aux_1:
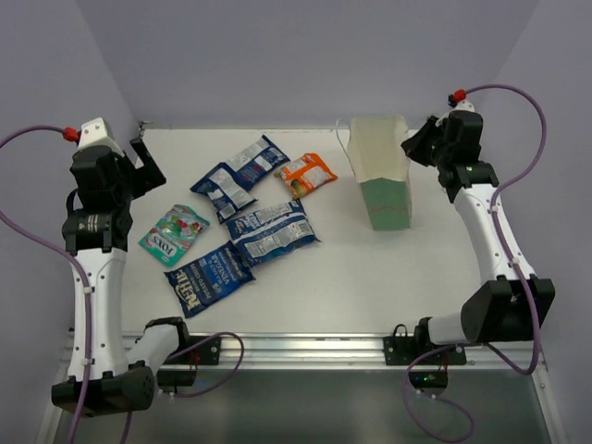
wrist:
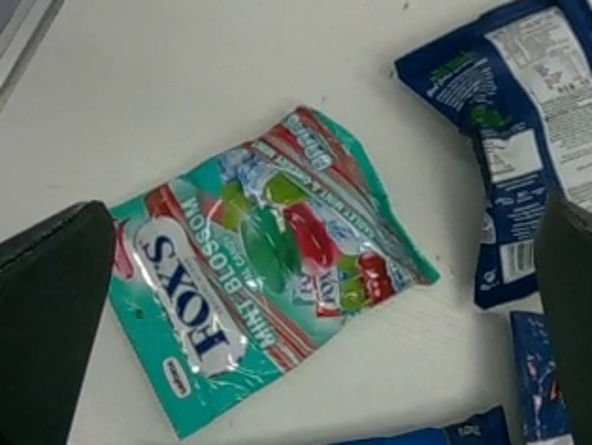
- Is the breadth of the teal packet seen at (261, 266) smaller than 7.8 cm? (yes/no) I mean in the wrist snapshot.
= No.
